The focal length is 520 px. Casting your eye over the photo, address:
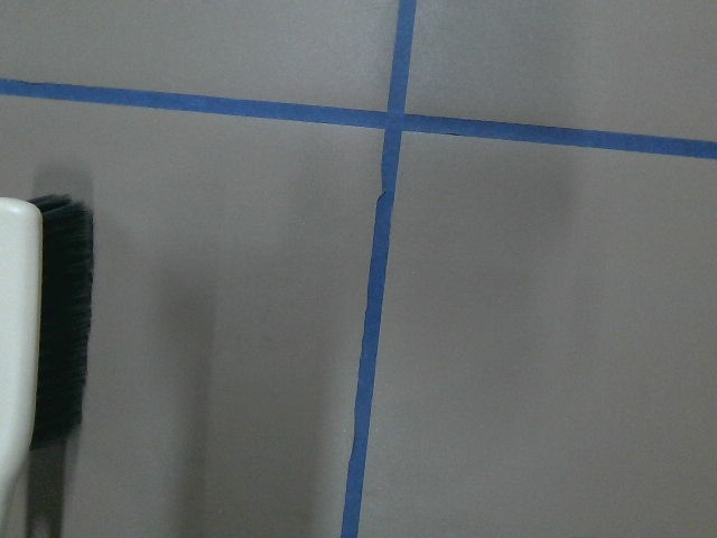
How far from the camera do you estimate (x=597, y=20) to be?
0.300 m

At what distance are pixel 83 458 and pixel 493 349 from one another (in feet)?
0.866

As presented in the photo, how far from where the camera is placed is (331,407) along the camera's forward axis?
31.5 cm

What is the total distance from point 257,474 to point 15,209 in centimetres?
20.2

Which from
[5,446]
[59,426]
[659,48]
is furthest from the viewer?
[59,426]

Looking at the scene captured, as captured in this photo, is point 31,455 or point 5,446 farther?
point 31,455

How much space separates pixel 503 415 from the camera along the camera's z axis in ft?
1.013

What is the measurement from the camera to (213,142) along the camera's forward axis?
0.316 m

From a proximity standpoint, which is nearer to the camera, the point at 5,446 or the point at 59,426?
the point at 5,446

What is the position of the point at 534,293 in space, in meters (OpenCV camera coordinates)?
(0.103, 0.015, 0.306)

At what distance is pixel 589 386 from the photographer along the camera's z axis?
305 mm

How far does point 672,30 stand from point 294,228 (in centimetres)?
24.9

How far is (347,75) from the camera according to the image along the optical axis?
12.21 inches

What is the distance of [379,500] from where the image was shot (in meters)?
0.314

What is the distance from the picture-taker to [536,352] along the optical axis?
12.08 inches

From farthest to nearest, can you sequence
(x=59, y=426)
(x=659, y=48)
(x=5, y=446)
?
1. (x=59, y=426)
2. (x=659, y=48)
3. (x=5, y=446)

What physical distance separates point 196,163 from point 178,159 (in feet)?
0.037

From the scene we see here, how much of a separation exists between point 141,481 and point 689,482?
330 mm

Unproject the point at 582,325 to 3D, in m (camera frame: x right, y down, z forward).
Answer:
(0.131, 0.034, 0.305)

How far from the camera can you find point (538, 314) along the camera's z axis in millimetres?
306

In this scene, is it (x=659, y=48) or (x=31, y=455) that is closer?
(x=659, y=48)

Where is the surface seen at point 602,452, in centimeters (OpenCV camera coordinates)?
(14.3, 10.9, 30.5)

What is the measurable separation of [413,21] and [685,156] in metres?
0.176
